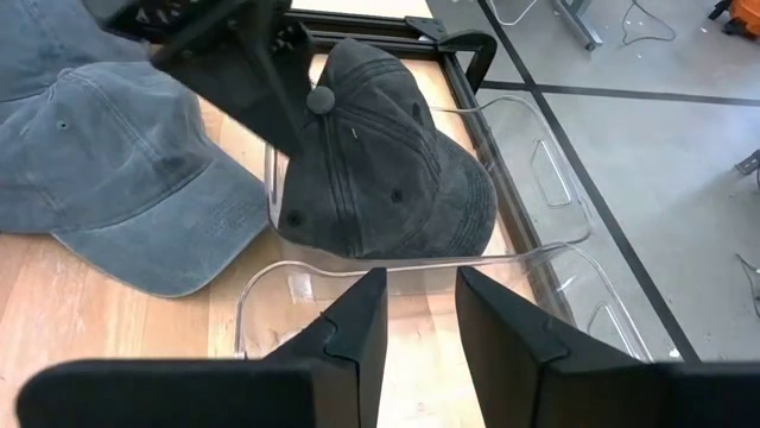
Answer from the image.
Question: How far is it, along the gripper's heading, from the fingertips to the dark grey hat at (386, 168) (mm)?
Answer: 136 mm

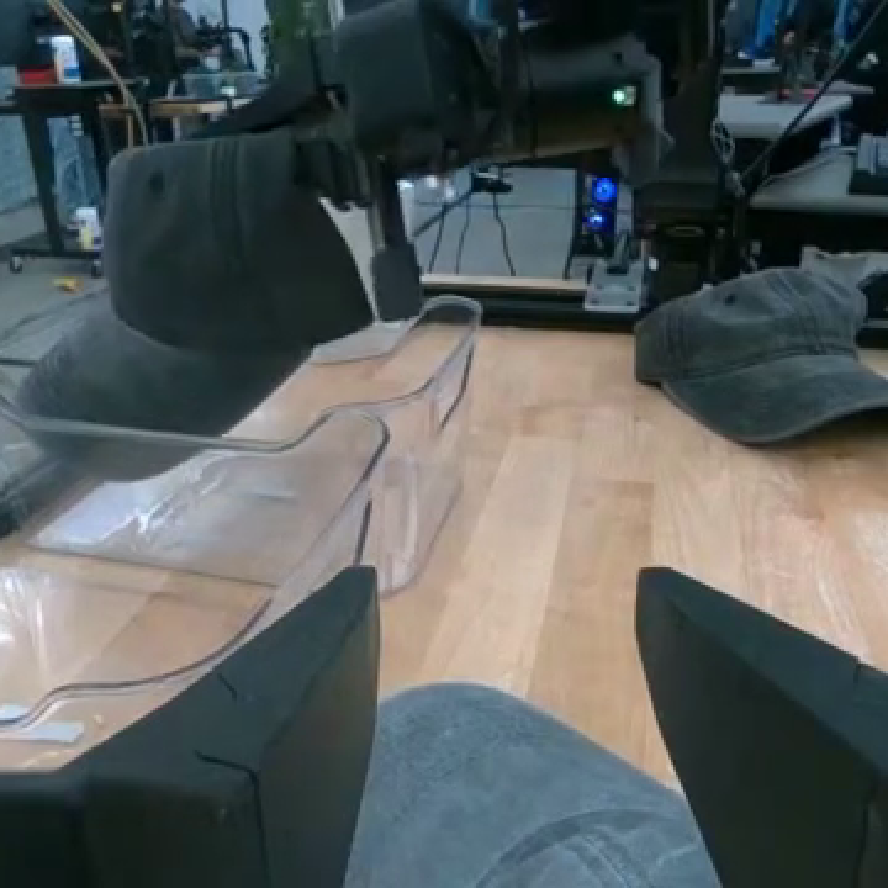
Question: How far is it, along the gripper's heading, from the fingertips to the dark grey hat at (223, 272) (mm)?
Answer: 266 mm

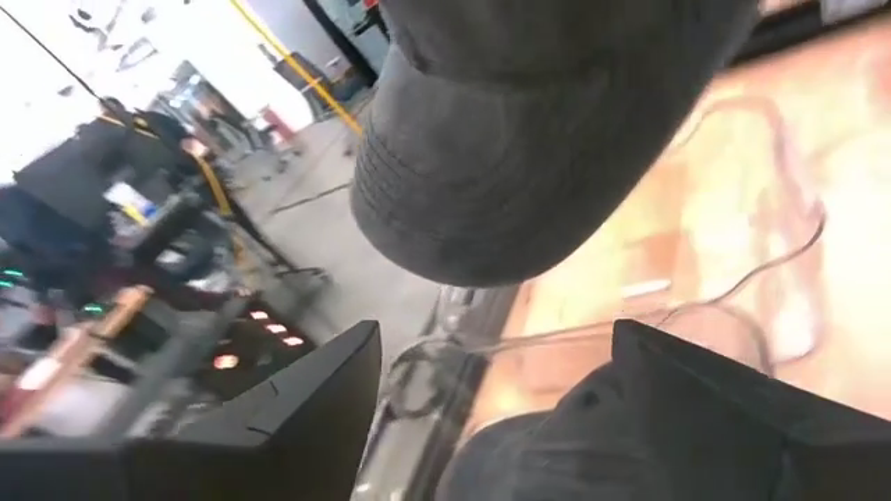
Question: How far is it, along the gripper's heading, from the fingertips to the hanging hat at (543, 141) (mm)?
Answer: 47 mm

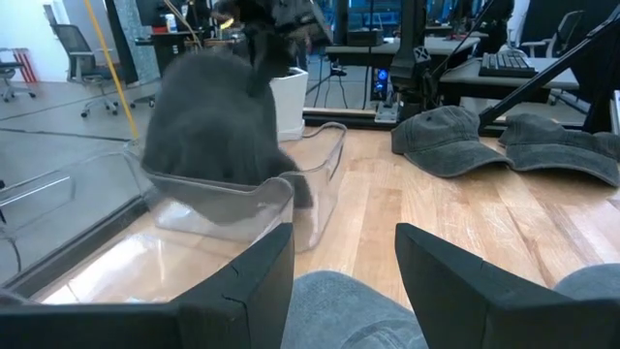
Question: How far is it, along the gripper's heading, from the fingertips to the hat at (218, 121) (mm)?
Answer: 248 mm

